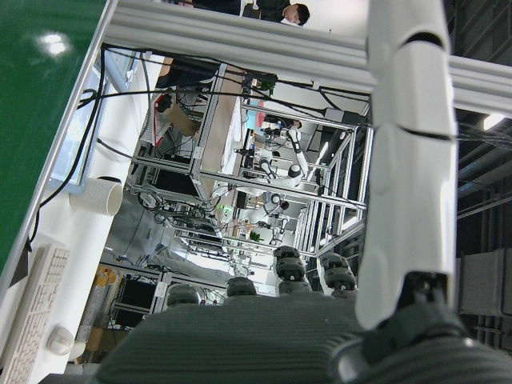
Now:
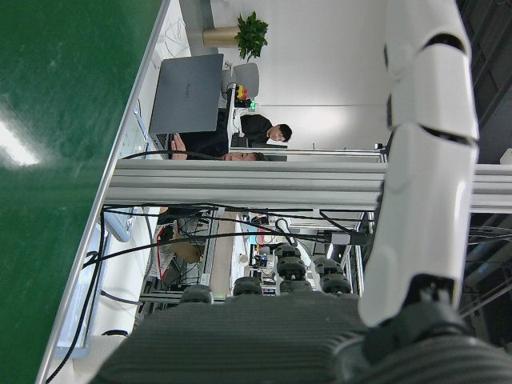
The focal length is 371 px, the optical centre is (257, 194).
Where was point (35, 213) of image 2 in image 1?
out of view
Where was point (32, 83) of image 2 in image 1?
out of view
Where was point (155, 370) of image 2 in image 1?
on the gripper
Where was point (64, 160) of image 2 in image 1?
out of view
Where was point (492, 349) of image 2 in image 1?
on the gripper
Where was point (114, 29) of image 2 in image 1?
out of view
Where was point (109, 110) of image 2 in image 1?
out of view
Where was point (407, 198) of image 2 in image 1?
moved
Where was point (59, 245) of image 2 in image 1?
out of view
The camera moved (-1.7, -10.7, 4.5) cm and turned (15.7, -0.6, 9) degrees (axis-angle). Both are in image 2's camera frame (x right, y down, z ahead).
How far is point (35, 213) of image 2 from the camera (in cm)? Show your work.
Match in image 1: out of view, so can't triangulate
Depth by eye: about 25.5 cm
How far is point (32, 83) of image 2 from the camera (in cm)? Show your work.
Match in image 1: out of view, so can't triangulate
Depth by eye: about 25.1 cm
